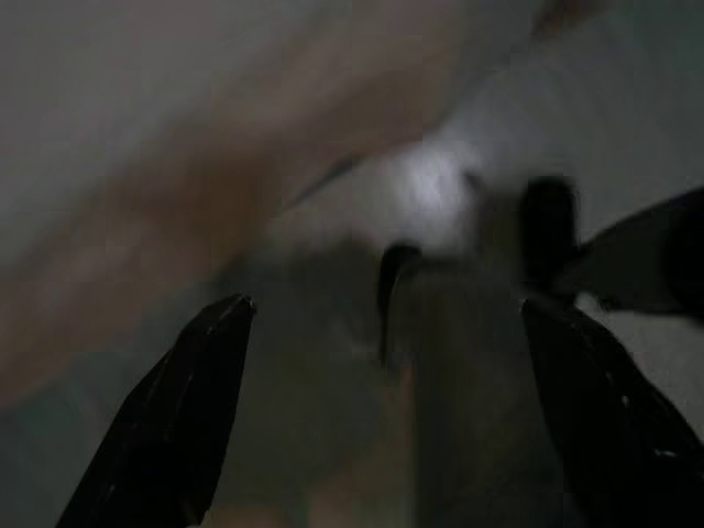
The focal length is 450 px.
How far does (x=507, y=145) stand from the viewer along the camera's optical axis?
0.563 m

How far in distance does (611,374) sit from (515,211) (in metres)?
0.536

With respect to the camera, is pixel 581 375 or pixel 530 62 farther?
pixel 530 62

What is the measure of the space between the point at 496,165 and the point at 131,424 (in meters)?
0.563

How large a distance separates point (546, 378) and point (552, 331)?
11 mm

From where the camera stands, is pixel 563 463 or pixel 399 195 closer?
pixel 563 463

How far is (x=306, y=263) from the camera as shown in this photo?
59.1 cm

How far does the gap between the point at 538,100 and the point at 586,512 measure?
1.846ft

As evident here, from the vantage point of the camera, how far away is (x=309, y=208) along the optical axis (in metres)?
0.577

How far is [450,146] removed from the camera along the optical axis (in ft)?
1.847

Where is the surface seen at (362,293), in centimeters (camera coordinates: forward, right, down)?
(59.9, 1.0, 4.3)

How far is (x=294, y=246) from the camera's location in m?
0.587

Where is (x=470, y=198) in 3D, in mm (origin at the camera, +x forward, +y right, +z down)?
(576, 149, -80)

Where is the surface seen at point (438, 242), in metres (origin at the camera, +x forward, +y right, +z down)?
(0.588, 0.110, -0.024)

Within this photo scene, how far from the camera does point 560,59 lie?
540mm

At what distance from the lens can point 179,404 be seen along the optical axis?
71 mm

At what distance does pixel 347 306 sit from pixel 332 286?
1.31 inches

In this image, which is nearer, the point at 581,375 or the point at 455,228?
the point at 581,375

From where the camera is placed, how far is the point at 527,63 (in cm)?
54.0

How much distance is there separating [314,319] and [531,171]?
1.128 ft

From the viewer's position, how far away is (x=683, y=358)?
0.613 m
